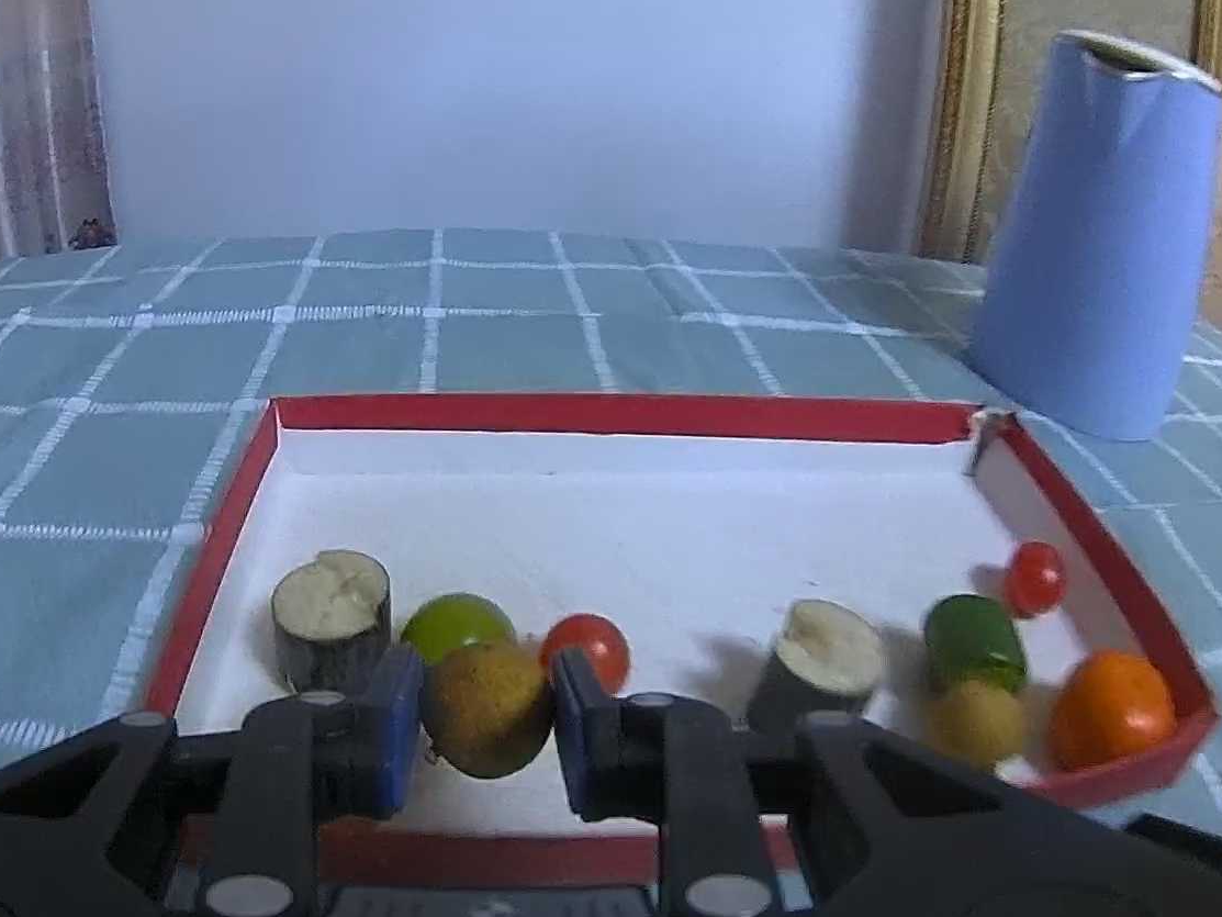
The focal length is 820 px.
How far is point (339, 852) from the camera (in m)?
0.166
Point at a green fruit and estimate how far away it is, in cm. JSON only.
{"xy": [460, 619], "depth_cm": 21.5}
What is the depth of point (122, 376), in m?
0.409
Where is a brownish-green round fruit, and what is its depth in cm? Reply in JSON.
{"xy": [485, 708], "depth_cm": 13.9}
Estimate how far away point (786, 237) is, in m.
1.020
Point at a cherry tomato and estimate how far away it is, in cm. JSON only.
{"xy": [1034, 584], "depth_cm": 25.0}
